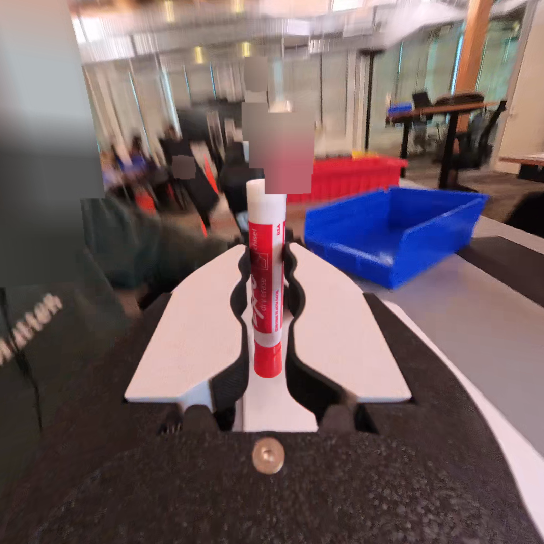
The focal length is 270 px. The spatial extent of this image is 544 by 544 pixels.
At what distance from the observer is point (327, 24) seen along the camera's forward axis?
4.832 m

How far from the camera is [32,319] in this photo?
0.259 m

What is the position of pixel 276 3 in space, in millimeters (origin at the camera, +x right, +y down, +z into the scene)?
(73, -4408, 4353)

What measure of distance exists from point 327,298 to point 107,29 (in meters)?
6.313

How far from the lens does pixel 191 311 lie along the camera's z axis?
0.287 feet

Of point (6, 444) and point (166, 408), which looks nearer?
point (166, 408)

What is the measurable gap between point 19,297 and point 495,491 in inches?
13.41

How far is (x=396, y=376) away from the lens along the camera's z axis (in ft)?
0.225

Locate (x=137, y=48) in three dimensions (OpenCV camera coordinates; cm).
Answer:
(-237.5, -394.3, 466.8)

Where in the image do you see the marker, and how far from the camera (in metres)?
(266, 277), 0.137 metres

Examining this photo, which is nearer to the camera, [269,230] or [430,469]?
[430,469]

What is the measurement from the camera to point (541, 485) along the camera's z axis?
201 mm

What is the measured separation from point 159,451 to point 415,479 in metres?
0.045

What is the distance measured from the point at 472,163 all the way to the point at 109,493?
3.963 meters

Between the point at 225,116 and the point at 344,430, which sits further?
the point at 225,116

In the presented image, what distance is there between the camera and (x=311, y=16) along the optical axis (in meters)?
4.660

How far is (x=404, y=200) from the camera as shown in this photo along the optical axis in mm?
657

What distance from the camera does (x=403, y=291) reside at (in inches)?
17.42
